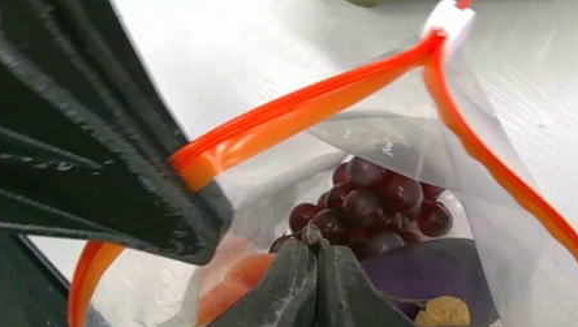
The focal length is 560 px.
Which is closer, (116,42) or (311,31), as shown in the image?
(116,42)

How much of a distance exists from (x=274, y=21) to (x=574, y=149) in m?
0.239

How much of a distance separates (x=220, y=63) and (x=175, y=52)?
3.9cm

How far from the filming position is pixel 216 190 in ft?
0.515

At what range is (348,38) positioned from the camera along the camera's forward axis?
424 millimetres

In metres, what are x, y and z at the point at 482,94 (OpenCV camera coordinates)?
(0.136, -0.048, 0.386)

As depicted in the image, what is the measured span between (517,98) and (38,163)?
333mm

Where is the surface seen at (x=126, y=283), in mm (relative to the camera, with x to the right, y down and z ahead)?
(-114, 85, 404)

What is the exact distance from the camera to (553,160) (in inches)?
14.63

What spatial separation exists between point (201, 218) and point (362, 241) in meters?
0.129

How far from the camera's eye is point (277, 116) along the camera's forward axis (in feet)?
0.479

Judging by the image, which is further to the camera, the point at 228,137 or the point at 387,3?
the point at 387,3

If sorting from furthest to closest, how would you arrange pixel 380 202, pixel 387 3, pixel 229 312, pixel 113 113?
pixel 387 3 → pixel 380 202 → pixel 113 113 → pixel 229 312

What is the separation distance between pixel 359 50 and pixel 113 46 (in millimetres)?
300

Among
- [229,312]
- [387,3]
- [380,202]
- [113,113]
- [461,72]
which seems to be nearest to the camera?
[229,312]

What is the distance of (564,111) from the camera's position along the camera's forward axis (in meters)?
0.378

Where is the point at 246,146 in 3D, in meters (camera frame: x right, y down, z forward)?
(-0.011, -0.004, 0.147)

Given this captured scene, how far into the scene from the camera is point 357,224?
10.18 inches

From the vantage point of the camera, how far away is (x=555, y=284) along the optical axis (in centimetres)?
33.2

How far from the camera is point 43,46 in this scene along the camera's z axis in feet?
0.408

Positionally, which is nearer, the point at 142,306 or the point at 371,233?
the point at 371,233

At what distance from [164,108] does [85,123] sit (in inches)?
0.86

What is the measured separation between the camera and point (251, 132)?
14.6 cm
